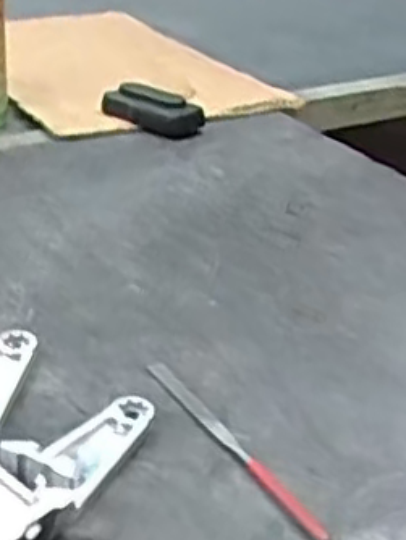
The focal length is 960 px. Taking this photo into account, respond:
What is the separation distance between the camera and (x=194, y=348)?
2.045 feet

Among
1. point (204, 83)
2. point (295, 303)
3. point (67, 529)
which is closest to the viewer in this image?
point (67, 529)

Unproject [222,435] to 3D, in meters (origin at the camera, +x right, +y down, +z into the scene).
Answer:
(0.011, 0.093, 0.539)

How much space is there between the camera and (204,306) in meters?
0.671

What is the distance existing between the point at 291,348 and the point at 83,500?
203 mm

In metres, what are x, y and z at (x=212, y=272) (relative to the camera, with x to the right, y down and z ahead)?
(0.007, 0.002, 0.707)

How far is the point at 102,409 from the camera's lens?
555 mm

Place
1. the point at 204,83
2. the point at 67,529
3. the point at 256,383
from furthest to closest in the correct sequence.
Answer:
the point at 204,83, the point at 256,383, the point at 67,529

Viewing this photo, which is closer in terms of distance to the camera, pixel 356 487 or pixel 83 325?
pixel 356 487

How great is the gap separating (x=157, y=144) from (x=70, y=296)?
309mm

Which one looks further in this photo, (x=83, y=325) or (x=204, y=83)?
(x=204, y=83)

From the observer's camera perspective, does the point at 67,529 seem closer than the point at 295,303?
Yes

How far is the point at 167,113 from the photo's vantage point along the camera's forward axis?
0.964 metres

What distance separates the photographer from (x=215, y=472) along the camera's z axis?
51.4 centimetres

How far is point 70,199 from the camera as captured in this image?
0.800m

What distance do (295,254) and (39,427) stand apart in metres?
0.273

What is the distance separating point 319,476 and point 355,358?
12.4 cm

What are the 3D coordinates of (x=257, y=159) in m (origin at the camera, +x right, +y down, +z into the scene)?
(0.052, -0.105, 0.917)

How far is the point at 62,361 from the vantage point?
60.1cm

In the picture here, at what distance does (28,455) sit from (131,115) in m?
0.560

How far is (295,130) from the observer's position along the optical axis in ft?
3.233

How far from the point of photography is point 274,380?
0.595m

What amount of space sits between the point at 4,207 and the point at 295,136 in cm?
33.2
